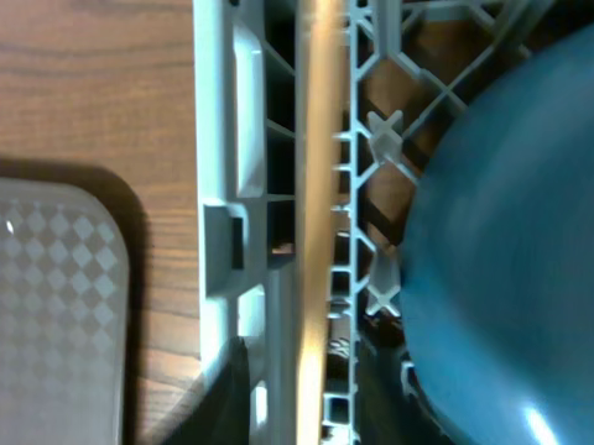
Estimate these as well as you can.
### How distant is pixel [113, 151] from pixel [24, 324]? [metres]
Somewhere around 0.133 metres.

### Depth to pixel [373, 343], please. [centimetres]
Maybe 21.2 centimetres.

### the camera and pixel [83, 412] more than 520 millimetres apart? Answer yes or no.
No

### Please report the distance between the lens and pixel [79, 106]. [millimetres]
Roughly 251 millimetres from the viewpoint.

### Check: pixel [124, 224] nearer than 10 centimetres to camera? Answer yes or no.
No

